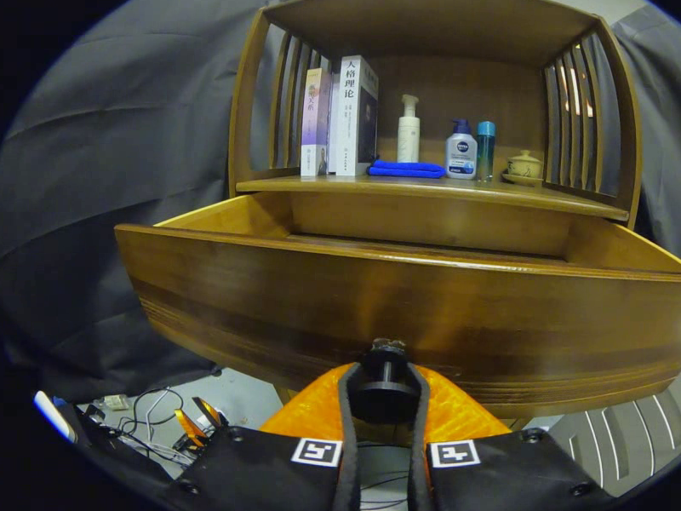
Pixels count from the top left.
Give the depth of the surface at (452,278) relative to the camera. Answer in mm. approximately 114 millimeters
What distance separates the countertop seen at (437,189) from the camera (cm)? approximately 28.8 centimeters
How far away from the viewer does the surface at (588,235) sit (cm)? approximately 26.3 centimeters
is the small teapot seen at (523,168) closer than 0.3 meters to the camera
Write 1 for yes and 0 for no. 0
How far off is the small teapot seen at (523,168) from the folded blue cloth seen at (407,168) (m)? approximately 0.241 meters
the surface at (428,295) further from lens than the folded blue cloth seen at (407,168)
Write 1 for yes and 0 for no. 0
